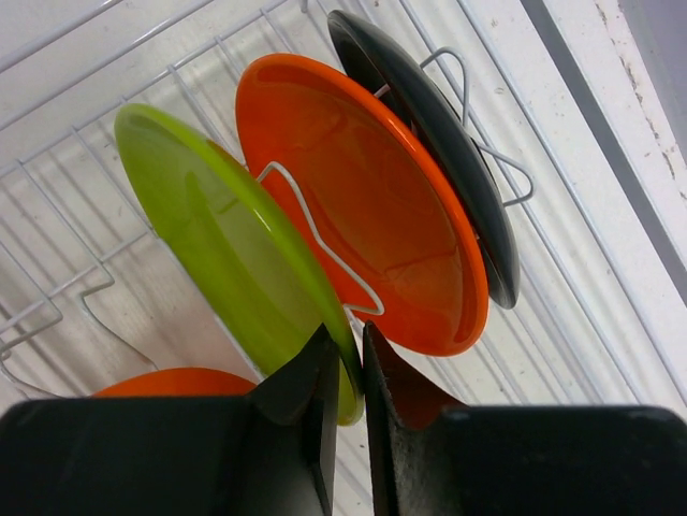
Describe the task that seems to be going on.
The gripper is placing a green plate in a dish rack or taking it out.
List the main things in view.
Green, orange and dark plates, a white wire rack, black gripper jaws
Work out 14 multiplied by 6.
84
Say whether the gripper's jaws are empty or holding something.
Holding something
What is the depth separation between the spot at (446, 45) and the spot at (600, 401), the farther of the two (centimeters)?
Depth difference is 5 centimeters.
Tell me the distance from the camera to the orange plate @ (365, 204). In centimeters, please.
The orange plate @ (365, 204) sits about 19 centimeters away.
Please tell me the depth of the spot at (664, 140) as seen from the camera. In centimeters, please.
I'd say 31 centimeters.
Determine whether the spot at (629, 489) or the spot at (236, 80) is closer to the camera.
Should be the spot at (629, 489).
